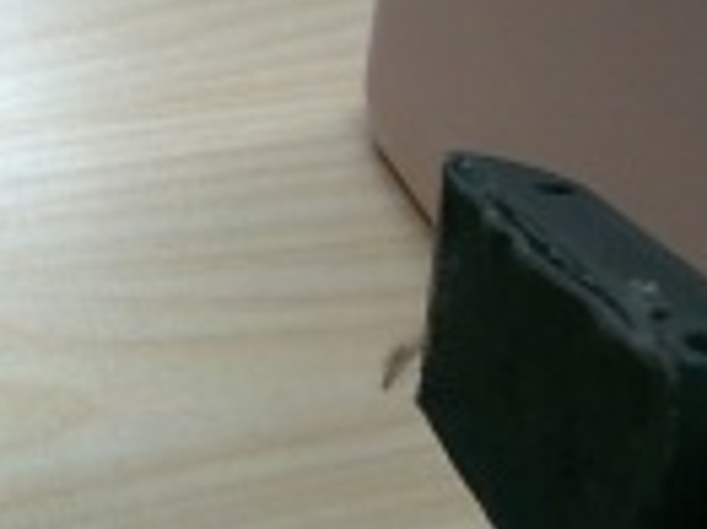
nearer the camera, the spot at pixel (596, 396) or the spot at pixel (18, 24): the spot at pixel (596, 396)
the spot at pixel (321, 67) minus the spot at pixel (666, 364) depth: 205 millimetres
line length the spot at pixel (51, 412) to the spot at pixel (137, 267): 40 millimetres
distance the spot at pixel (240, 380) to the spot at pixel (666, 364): 130 millimetres
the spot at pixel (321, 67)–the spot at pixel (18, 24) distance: 76 millimetres
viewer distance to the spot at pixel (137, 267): 221 millimetres
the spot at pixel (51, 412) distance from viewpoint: 190 millimetres
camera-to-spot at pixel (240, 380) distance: 204 millimetres
